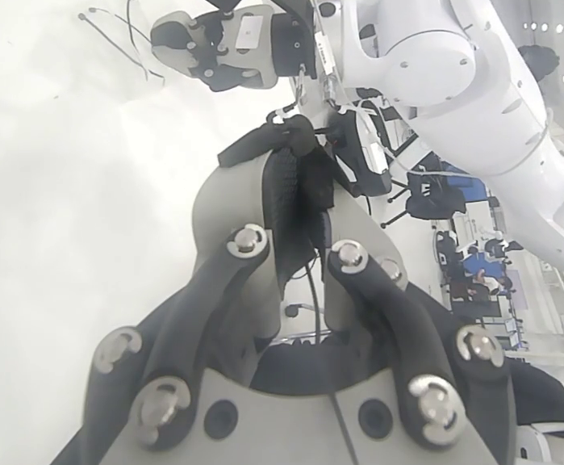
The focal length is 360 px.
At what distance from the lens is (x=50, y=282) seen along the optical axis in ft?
0.979

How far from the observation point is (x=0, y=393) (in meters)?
0.275

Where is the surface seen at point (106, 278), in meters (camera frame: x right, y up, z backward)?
(-0.150, -0.033, -0.338)

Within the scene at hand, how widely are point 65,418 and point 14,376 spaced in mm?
54

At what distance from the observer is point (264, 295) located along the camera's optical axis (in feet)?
0.325

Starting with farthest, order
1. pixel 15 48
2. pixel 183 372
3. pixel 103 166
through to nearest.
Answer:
1. pixel 103 166
2. pixel 15 48
3. pixel 183 372

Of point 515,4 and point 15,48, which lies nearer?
point 15,48

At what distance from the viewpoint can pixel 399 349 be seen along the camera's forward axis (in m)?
0.074

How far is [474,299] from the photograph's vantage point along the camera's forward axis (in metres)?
5.060

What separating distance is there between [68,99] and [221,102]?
213 millimetres

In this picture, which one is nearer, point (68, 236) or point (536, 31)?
point (68, 236)

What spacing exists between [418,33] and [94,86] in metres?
0.290

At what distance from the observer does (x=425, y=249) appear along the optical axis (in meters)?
4.777

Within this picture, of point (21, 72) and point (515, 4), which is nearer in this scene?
point (21, 72)

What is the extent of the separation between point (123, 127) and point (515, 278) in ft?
19.238

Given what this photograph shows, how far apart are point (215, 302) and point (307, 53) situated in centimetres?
26.1

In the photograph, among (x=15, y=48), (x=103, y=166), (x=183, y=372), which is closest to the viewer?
(x=183, y=372)

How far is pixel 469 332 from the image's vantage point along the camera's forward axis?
0.258 feet

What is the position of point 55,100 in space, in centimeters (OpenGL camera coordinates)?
(-18.7, 11.3, -29.6)

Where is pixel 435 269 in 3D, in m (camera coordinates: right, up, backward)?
(2.174, -0.443, -5.088)

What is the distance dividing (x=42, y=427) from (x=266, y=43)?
331 millimetres

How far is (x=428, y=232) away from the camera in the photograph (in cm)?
498.2

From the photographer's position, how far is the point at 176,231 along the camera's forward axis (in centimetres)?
40.7
